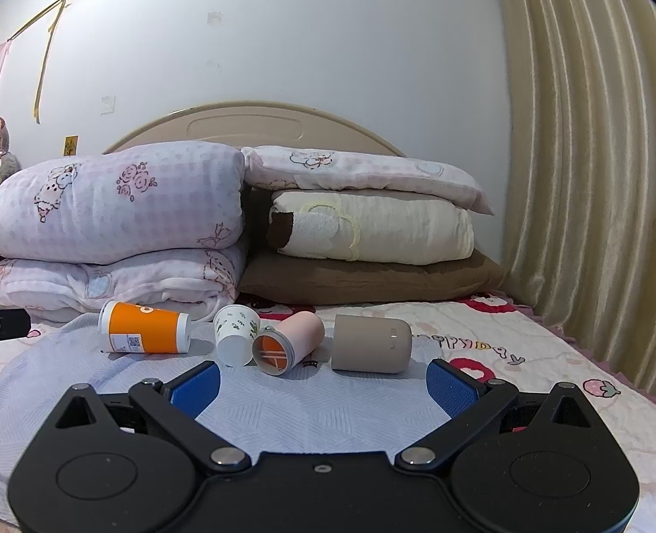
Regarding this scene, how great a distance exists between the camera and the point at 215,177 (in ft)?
1.736

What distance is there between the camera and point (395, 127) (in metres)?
1.121

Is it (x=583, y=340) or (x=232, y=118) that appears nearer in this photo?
(x=583, y=340)

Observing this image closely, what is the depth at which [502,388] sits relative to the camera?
80 mm

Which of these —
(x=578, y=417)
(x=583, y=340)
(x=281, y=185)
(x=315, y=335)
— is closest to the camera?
(x=578, y=417)

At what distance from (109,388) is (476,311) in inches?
29.09

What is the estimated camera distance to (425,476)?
49 millimetres

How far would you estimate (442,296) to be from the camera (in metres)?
0.736

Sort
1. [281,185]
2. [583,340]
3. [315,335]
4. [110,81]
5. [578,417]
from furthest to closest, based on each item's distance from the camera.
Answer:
[110,81], [583,340], [281,185], [315,335], [578,417]

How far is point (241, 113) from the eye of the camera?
0.980 metres

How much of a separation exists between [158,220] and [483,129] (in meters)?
1.270

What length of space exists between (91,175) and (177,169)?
0.189 metres

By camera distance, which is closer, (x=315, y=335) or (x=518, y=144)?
(x=315, y=335)

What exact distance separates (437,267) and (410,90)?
78.3 cm

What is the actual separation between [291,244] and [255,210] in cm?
17.1

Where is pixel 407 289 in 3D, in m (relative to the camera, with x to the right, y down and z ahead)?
(0.182, 0.051, 0.718)

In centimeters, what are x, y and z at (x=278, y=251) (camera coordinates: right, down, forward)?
(-11.1, -3.5, 71.4)

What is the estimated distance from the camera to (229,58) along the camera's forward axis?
98.6 centimetres

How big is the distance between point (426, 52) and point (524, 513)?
1438 millimetres

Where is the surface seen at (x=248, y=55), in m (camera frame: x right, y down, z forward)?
(-0.291, -0.800, 0.994)

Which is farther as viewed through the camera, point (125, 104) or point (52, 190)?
point (125, 104)

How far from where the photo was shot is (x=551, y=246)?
0.978 metres

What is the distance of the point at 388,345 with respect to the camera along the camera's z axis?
1.281ft
